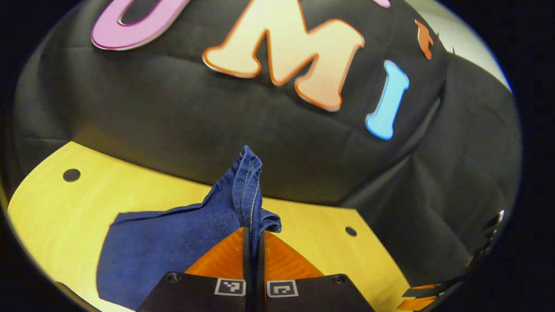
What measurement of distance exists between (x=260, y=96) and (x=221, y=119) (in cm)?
9.2

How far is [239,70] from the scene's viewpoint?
28.0 centimetres

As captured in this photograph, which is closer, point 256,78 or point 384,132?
point 256,78

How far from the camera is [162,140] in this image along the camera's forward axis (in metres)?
0.325

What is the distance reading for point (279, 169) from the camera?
0.450 metres

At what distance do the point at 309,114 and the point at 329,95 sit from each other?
64mm

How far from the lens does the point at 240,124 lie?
346mm

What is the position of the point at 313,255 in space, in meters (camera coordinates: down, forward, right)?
(0.288, 0.384, 0.101)

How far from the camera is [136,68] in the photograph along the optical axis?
0.215m

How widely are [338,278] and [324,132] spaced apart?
1.249 ft

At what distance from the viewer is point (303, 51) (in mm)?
279

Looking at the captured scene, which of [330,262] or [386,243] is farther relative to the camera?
[386,243]

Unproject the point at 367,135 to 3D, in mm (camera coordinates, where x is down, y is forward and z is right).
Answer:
(-64, 440, 247)

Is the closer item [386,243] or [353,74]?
[353,74]

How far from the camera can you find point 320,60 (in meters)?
0.298

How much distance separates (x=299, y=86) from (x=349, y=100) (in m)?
0.130

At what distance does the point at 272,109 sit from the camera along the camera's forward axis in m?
0.345
